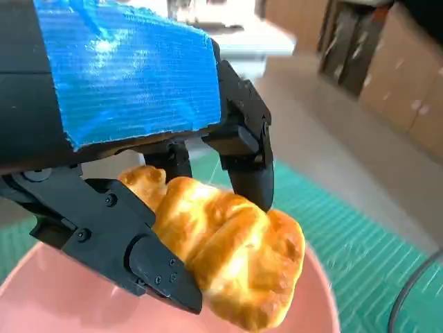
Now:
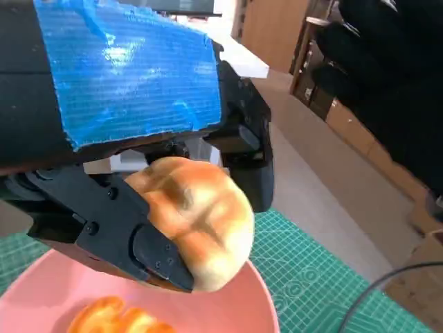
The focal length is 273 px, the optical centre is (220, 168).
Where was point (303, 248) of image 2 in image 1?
[347, 220]
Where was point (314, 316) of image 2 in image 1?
[365, 293]
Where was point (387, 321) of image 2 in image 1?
out of view
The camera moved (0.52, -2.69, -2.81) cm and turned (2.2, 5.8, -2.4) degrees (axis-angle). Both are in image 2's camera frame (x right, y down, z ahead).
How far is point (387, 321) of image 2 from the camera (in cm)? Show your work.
Same point in image 1: out of view, so can't triangulate
Estimated depth ~ 30.0 cm
